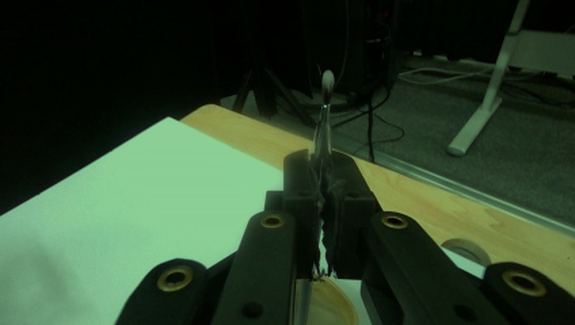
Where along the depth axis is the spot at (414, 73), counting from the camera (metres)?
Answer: 1.85 m
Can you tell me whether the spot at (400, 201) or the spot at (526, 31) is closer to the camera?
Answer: The spot at (400, 201)
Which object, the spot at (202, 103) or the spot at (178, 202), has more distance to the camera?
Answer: The spot at (202, 103)
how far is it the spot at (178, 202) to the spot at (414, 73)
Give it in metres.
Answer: 1.84 m
